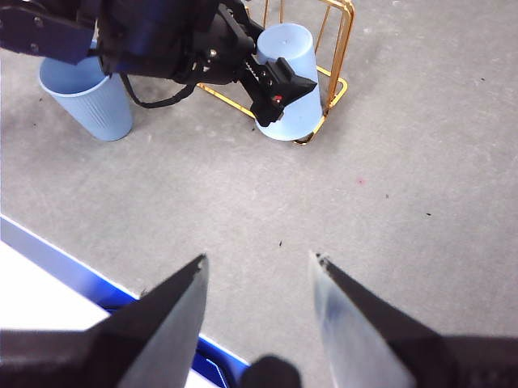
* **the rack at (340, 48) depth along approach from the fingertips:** 0.330m
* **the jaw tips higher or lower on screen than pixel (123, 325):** higher
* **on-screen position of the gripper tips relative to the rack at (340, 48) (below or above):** below
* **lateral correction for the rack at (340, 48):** right
